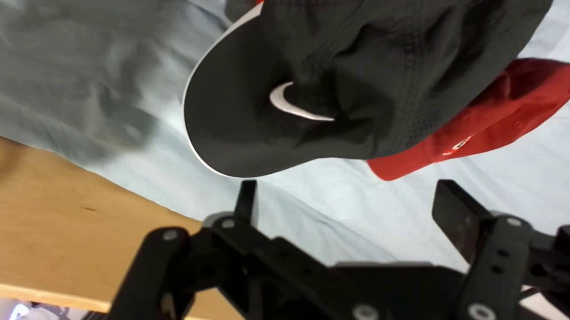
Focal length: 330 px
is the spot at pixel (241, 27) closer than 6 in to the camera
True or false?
False

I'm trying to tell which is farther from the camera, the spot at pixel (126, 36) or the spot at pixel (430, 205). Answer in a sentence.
The more distant is the spot at pixel (430, 205).

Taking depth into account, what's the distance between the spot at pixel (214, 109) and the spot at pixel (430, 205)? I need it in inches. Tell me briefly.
About 19 in, straight-line.

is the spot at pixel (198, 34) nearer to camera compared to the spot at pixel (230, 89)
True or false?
False

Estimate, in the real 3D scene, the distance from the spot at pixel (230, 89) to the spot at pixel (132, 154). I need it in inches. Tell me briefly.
Just about 8 in.

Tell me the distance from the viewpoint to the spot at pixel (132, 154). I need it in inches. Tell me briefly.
Somewhere near 15 in.

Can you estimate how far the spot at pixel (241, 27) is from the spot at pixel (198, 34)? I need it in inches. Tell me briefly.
Around 4 in.

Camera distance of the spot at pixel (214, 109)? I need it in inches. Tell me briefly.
10 in from the camera.

